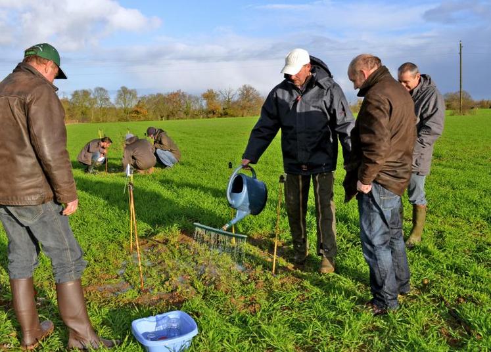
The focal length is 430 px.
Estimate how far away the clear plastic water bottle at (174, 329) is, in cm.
351.2
